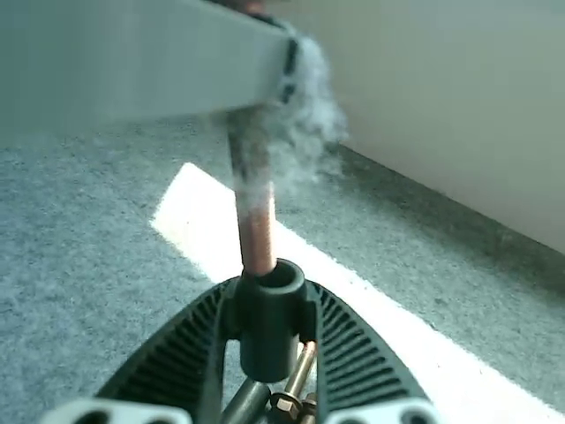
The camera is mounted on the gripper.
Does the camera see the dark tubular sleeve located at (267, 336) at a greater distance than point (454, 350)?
No
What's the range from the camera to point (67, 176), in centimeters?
About 38.7 centimeters
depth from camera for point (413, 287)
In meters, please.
About 0.336 meters
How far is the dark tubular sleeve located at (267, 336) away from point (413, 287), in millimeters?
About 249 millimeters
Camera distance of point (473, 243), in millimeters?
About 405 millimeters
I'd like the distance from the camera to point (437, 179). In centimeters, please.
About 47.9 centimeters
